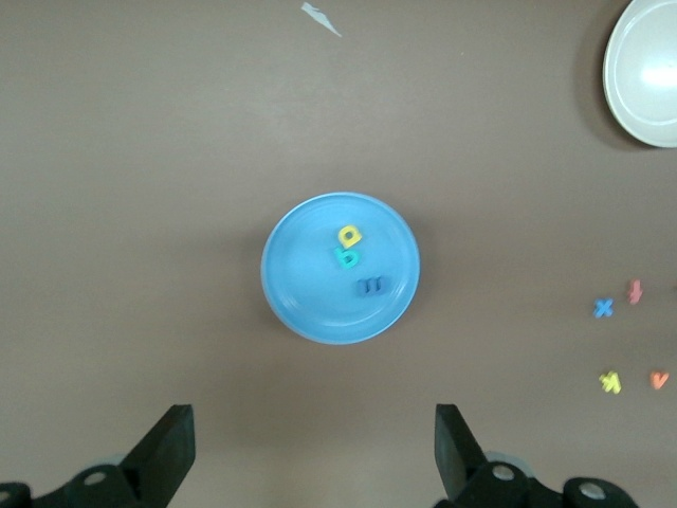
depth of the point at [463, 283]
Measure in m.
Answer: 0.554 meters or so.
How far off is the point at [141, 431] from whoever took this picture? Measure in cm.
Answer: It's roughly 56.9 centimeters from the lens.
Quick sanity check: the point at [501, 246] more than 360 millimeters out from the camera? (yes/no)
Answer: Yes
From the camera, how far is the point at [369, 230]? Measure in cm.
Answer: Roughly 51.9 centimeters.
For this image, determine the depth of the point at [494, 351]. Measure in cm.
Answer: The camera is 58.0 centimeters from the point at [494, 351].
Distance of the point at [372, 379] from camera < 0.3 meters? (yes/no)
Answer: No
